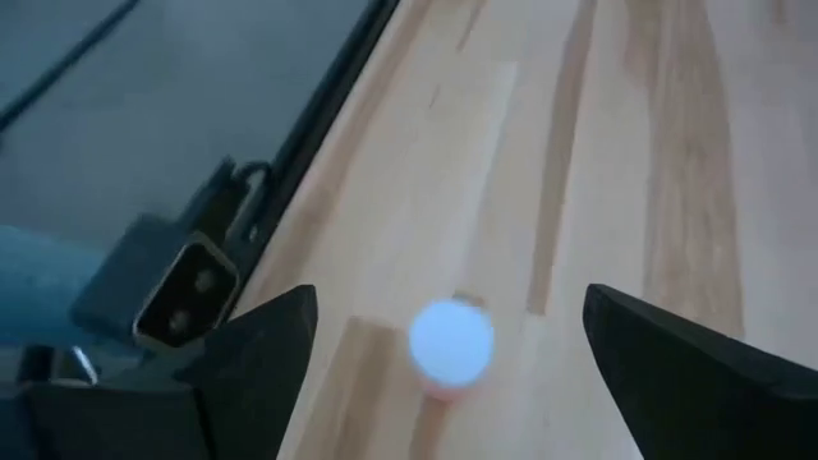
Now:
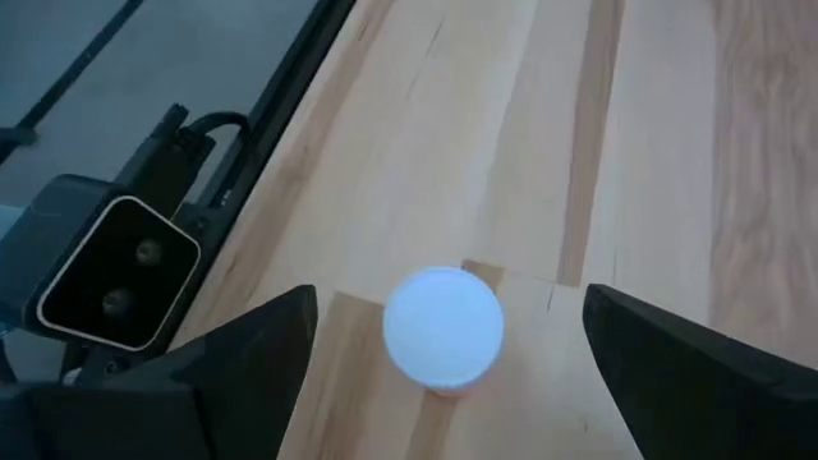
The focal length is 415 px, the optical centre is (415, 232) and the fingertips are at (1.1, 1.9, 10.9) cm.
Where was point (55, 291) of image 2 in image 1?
[145, 313]
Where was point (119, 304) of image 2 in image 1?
[180, 323]
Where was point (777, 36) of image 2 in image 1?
[694, 126]
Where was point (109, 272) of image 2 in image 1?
[177, 298]
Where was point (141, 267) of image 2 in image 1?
[197, 294]
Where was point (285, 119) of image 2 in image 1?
[303, 167]
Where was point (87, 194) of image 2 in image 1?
[167, 235]
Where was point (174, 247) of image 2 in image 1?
[221, 277]
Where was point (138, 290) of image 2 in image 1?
[192, 312]
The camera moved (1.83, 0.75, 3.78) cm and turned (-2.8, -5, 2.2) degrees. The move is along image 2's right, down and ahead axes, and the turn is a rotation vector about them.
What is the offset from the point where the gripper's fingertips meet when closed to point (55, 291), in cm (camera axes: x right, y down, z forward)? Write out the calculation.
Same point in image 1: (145, 313)
Lens distortion: small
Without the rotation = (145, 313) rotated by (2.8, 5, -2.2) degrees = (199, 298)
Shift in x = 199 − 55 = 144 px
Pixels from centre = 199 − 415 = -216 px
Depth = (focal length × move right − pixels from centre × move ahead) / shift = (415 × 1.83 − (-216) × 3.78) / 144 = (759.45 − (-816.48)) / 144 = 1575.93 / 144 = 10.9 cm
Right of the camera ≈ -9.6 cm
Down from the camera ≈ 1.6 cm
Offset = (right, down, depth) − fingertips = (-9.6, 1.6, 10.9) − (1.1, 1.9, 10.9) = (-10.7, -0.3, 0.0) cm
Would closing now pinch that exact spot? no
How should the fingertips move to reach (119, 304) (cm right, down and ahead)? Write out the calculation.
Same point in image 1: (180, 323)
Lens distortion: small
Without the rotation = (180, 323) rotated by (2.8, 5, -2.2) degrees = (231, 306)
Shift in x = 231 − 119 = 112 px
Pixels from centre = 231 − 415 = -184 px
Depth = (focal length × move right − pixels from centre × move ahead) / shift = (415 × 1.83 − (-184) × 3.78) / 112 = (759.45 − (-695.52)) / 112 = 1454.97 / 112 = 13.0 cm
Right of the camera = (x − centre x) × depth / focal length = (119 − 415) × 13.0 / 415 = -9.3 cm
Down from the camera = (y − centre y) × depth / focal length = (304 − 232) × 13.0 / 415 = 2.3 cm
Offset = (right, down, depth) − fingertips = (-9.3, 2.3, 13.0) − (1.1, 1.9, 10.9) = (-10.4, 0.4, 2.1) cm
Would closing now pinch that exact spot? no
